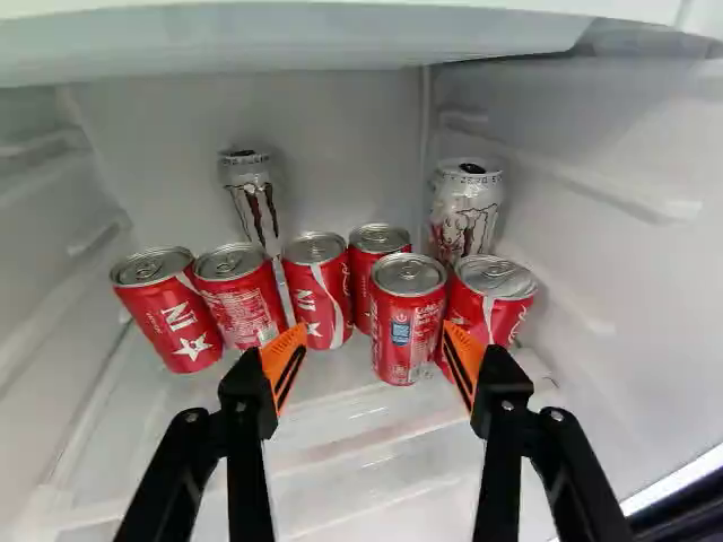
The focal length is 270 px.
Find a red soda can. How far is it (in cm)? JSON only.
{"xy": [151, 281], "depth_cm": 18.9}
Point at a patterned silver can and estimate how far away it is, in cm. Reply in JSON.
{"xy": [468, 186], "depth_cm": 21.1}
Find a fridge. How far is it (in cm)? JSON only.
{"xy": [593, 98], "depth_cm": 16.2}
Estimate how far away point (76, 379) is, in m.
0.22
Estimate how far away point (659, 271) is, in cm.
14.9
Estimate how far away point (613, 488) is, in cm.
19.8
